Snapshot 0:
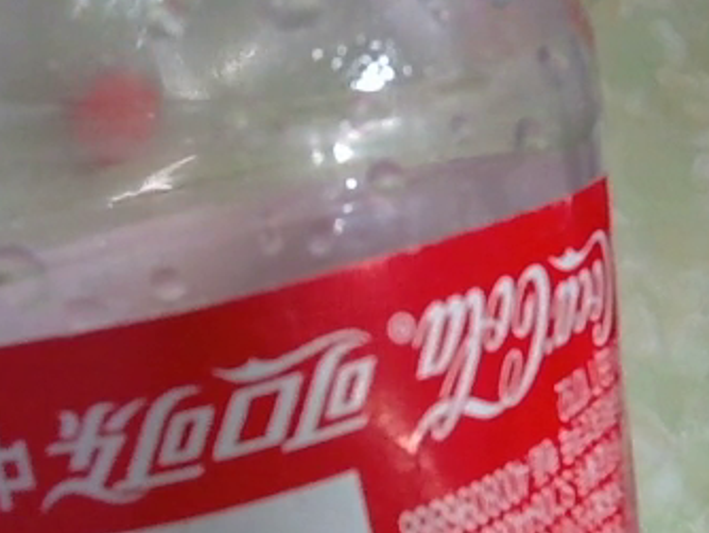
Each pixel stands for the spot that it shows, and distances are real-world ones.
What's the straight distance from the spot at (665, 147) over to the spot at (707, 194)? About 0.025 m.
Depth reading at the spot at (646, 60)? About 0.358 m.
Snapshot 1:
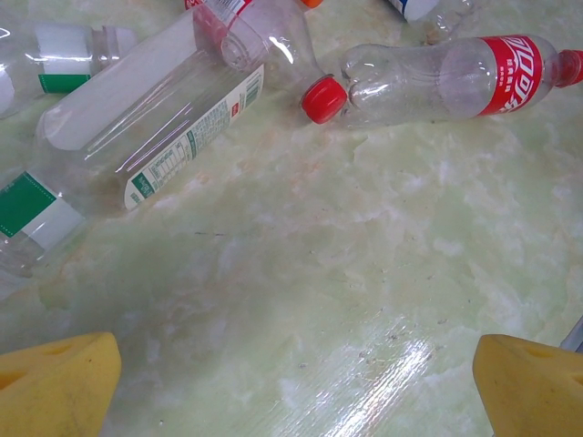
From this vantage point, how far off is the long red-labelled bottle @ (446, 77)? About 0.260 m.
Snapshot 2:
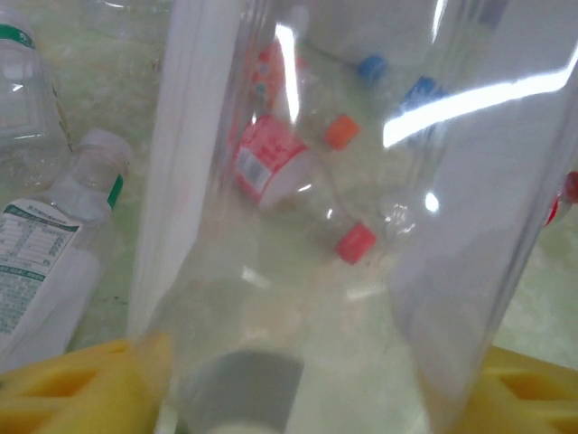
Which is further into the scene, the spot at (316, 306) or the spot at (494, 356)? The spot at (316, 306).
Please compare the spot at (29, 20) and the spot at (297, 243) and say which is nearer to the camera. The spot at (297, 243).
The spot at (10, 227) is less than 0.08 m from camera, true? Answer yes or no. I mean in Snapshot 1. No.
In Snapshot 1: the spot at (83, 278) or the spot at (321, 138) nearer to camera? The spot at (83, 278).
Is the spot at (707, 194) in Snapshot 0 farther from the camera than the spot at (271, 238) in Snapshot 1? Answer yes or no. Yes.
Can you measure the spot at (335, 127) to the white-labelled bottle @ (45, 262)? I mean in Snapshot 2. About 0.190 m.
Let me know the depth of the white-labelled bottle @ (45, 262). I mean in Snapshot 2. About 0.190 m.
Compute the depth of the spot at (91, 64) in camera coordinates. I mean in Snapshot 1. About 0.221 m.
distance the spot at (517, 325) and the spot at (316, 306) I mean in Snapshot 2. About 0.210 m.
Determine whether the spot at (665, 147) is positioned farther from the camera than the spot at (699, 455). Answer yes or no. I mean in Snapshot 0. Yes.
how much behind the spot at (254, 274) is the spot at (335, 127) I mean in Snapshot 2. About 0.040 m.
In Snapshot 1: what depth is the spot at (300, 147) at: About 0.272 m.
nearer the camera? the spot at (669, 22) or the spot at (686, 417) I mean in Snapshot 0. The spot at (686, 417).
